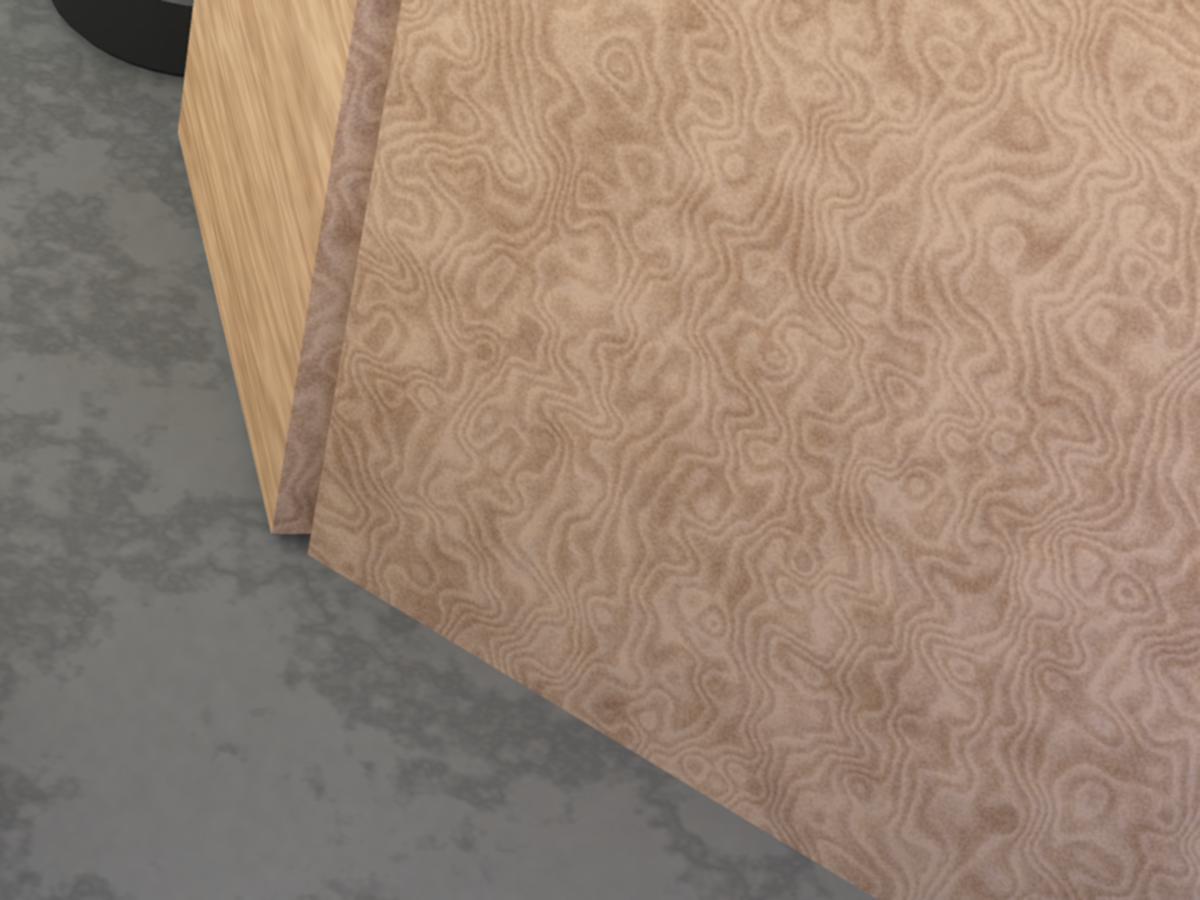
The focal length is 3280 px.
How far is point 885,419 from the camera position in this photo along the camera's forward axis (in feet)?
2.600

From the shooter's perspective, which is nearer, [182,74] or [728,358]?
[728,358]

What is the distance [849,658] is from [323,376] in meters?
0.169

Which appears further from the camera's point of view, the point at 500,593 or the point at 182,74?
the point at 182,74

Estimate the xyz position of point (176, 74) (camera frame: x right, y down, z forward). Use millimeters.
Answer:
(-142, -126, 1102)

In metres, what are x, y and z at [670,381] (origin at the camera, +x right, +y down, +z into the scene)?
(0.018, -0.017, 0.826)

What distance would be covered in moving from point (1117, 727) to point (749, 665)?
10.6 centimetres

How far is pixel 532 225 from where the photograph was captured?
2.714 feet

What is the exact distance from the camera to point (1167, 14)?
0.699 metres

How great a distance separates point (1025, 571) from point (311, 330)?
0.214 meters

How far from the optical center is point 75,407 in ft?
3.161

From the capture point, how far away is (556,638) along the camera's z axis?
0.892m

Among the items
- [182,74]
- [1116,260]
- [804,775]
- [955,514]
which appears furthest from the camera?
[182,74]

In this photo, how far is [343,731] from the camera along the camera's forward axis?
0.881m

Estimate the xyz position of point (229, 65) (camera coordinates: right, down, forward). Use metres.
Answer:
(-0.111, -0.115, 0.987)

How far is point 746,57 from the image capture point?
766 mm

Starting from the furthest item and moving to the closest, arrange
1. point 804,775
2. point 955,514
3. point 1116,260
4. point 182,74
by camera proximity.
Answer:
point 182,74 → point 804,775 → point 955,514 → point 1116,260

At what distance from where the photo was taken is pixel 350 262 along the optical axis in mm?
875

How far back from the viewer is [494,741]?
2.914 feet

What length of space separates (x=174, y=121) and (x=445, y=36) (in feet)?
0.949

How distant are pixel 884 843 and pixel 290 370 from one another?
20.8 cm

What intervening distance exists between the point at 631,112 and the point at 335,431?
15.6 centimetres
